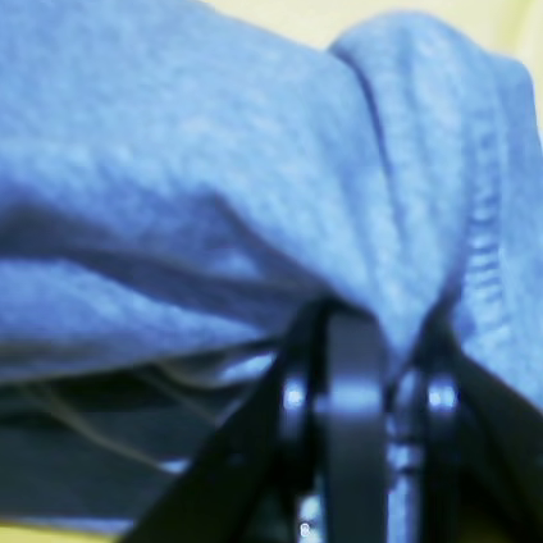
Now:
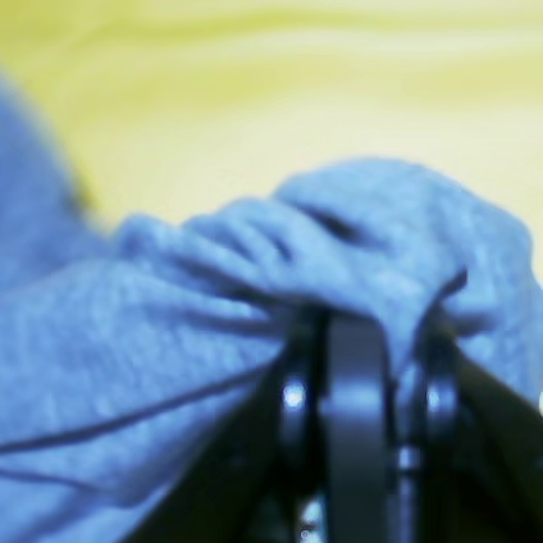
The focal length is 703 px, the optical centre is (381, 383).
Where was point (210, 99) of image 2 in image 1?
out of view
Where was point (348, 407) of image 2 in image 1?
moved
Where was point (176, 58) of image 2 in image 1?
out of view
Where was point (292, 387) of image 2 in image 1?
on the gripper
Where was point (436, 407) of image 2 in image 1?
on the gripper
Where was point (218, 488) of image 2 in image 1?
on the gripper
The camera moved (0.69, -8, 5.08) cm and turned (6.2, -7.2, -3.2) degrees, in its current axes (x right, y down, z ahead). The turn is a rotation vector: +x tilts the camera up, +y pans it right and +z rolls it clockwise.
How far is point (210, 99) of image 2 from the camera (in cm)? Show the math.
In image 1: out of view, so can't triangulate
Depth by eye ≈ 26.8 cm
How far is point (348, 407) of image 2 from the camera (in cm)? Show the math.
In image 1: it moved, so can't triangulate
Depth by eye ≈ 9.5 cm
